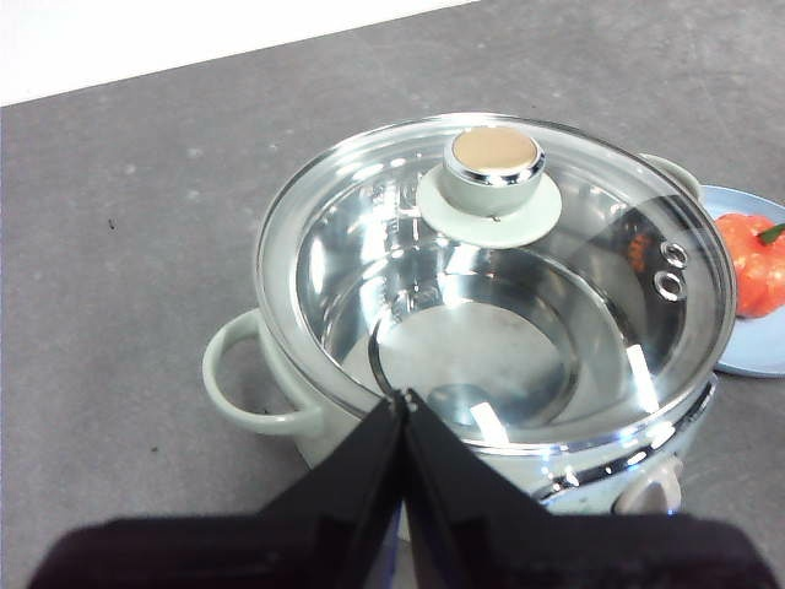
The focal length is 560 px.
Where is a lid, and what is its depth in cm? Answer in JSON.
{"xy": [541, 285], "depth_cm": 38.5}
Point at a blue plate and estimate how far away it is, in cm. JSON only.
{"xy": [756, 346], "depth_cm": 40.6}
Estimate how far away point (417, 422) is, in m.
0.110
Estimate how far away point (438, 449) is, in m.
0.098
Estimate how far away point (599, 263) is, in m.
0.344
